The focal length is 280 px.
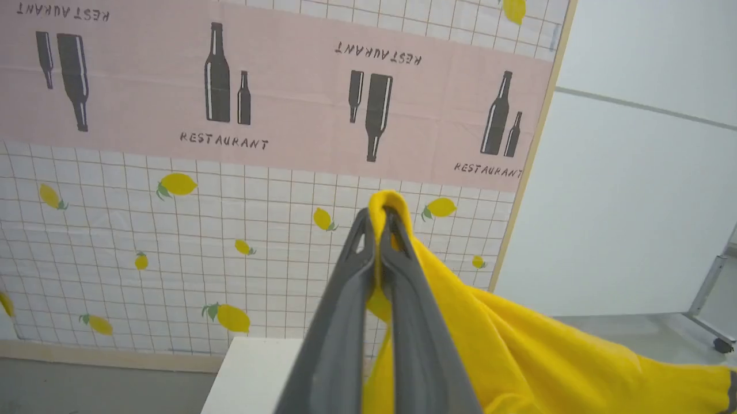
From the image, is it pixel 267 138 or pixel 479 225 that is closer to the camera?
pixel 267 138

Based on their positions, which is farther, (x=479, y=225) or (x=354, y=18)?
(x=479, y=225)

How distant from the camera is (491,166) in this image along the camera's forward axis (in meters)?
0.67

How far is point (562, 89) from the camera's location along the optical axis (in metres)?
0.80

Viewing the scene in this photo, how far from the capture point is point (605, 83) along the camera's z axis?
0.81 m

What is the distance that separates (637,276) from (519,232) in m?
0.62

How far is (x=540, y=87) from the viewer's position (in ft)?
2.03

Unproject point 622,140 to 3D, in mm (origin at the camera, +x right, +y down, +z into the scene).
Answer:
(829, -184, 882)

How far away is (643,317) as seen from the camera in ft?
4.21

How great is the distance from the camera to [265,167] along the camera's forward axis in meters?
0.61

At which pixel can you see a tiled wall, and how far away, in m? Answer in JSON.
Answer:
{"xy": [116, 230], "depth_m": 0.620}

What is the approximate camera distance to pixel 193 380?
759 millimetres

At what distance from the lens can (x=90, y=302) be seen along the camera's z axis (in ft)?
2.21

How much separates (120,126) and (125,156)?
61 mm

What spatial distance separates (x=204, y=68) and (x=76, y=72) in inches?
9.52

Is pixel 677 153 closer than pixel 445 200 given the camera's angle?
No

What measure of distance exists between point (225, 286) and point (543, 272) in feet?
3.44

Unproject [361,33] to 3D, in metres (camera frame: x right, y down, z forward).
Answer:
(-0.009, -0.319, 0.545)
